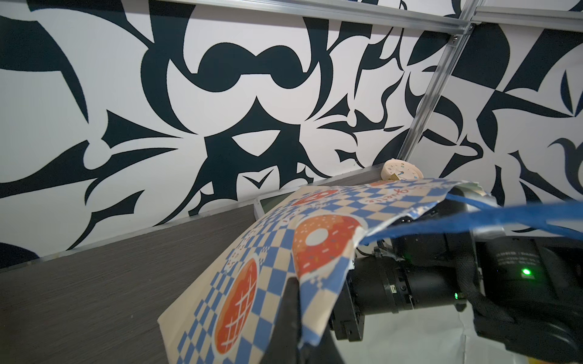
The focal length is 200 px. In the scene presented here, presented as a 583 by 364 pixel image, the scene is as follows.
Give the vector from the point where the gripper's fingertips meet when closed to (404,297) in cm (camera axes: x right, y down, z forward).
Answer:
(10.5, 6.2, 10.6)

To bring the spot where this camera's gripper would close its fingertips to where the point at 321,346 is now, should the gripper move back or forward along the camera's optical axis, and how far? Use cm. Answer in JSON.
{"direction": "back", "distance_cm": 3.7}

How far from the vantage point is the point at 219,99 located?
0.41 metres

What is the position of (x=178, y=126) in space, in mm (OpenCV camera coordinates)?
(-234, -90, 400)

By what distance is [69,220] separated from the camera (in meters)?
0.40

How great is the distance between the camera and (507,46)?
551 mm

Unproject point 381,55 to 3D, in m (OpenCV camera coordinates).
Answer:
(0.229, -0.305, 0.553)

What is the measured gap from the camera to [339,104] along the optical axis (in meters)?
0.57

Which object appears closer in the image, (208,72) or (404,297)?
(404,297)

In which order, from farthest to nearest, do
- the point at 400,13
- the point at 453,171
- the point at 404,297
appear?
the point at 453,171, the point at 400,13, the point at 404,297

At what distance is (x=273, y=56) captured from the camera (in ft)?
1.37

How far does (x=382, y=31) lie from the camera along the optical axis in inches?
20.18

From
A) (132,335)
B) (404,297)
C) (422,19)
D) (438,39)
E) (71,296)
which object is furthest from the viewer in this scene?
(438,39)

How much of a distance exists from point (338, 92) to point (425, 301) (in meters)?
0.48

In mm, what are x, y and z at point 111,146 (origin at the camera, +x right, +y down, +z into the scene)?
(-333, -49, 365)

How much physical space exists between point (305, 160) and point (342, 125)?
5.94 inches

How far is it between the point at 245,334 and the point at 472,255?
0.629ft

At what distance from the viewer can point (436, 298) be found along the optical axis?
191mm

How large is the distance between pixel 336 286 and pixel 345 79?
54.9 centimetres

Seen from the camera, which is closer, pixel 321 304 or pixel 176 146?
pixel 321 304

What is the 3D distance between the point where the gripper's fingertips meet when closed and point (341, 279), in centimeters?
2.8

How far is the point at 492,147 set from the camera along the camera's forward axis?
24.44 inches

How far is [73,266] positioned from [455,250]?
1.926 ft

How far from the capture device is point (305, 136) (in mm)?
573

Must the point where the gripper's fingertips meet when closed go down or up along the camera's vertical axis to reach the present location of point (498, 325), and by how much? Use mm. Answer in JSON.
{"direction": "down", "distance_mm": 61}

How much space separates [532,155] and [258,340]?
2.652 ft

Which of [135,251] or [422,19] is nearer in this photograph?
[135,251]
